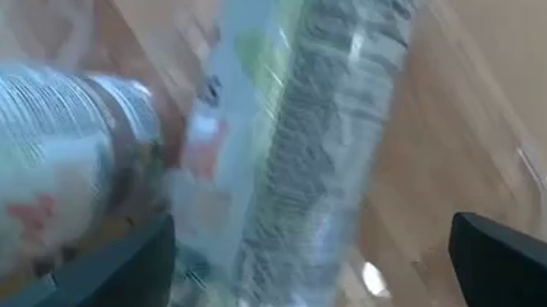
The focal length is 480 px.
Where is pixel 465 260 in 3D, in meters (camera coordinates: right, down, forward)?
(0.040, 0.023, 0.099)

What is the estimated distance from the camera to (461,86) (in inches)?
6.40

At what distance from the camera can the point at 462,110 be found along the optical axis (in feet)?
0.536

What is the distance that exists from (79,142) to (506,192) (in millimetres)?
139

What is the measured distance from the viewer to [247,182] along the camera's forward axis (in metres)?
0.111

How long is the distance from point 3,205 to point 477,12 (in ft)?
0.499

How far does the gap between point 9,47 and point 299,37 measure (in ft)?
0.439

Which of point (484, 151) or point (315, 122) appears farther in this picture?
point (484, 151)

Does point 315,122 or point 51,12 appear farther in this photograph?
point 51,12

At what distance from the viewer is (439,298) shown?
0.171 m

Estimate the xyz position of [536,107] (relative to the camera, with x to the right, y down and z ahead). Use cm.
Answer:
(8.9, -1.6, 16.0)

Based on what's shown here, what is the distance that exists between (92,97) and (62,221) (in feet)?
0.129

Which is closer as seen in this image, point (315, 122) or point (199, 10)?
point (315, 122)

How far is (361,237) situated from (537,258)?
0.094 metres

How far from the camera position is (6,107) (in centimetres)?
10.7

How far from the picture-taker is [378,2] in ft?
0.360

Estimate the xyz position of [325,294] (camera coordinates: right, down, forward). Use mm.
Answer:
(13, 36, 120)

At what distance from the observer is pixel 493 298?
0.291 ft

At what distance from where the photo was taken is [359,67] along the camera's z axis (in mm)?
111

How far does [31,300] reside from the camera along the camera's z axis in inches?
2.58

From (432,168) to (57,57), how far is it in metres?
0.146
